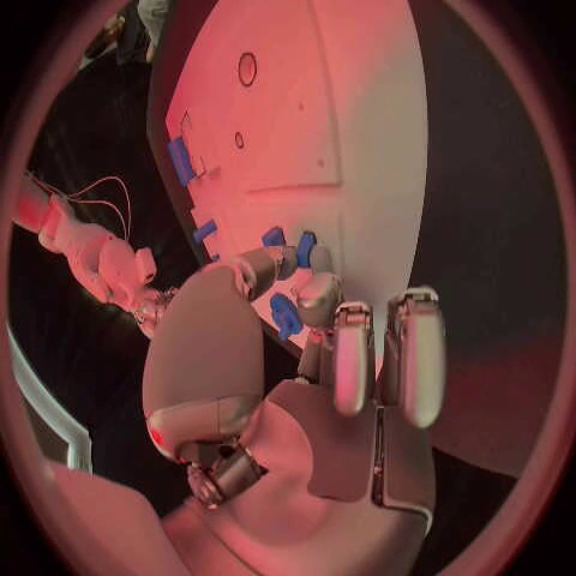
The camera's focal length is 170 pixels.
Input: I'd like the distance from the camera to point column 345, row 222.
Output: 106 mm
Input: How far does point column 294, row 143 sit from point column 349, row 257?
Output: 77 mm
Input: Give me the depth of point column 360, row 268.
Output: 117 mm
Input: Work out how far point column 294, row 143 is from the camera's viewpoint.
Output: 92 mm
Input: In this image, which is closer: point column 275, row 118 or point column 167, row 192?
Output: point column 275, row 118
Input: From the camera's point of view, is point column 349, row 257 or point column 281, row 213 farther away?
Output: point column 281, row 213
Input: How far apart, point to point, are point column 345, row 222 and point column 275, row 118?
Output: 77 mm
